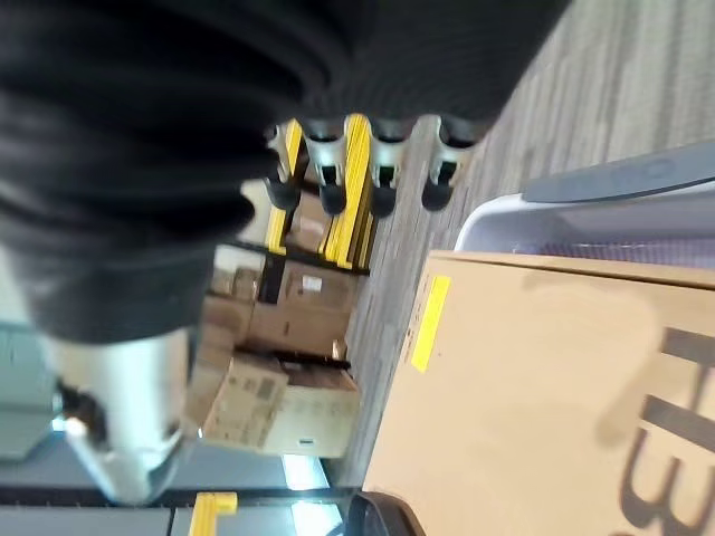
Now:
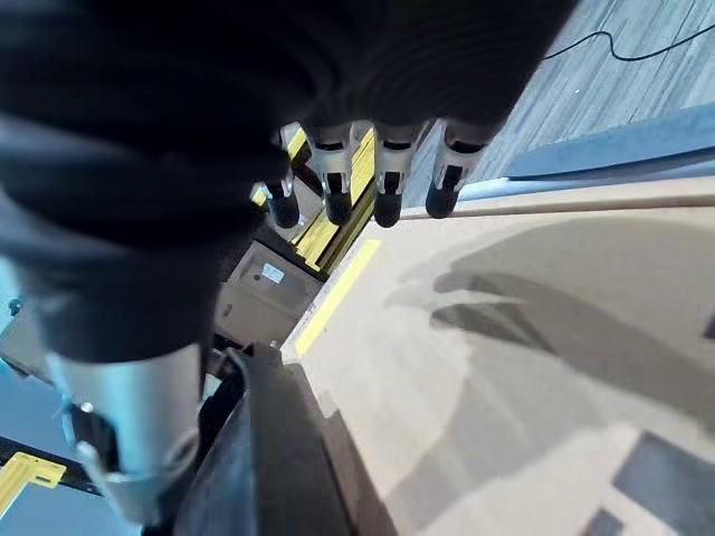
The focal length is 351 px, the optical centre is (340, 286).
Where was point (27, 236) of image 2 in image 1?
on the gripper
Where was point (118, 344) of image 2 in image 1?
on the gripper
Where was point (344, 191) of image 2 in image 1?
on the gripper
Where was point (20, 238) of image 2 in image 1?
on the gripper
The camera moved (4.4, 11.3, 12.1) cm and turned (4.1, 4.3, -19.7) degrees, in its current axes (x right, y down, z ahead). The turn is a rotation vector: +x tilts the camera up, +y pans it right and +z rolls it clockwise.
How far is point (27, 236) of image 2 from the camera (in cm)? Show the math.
Same point in image 1: it moves with the camera, so can't triangulate
Depth by eye ≈ 5.9 cm
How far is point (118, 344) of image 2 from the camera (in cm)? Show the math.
Same point in image 1: it moves with the camera, so can't triangulate
Depth by eye ≈ 7.2 cm
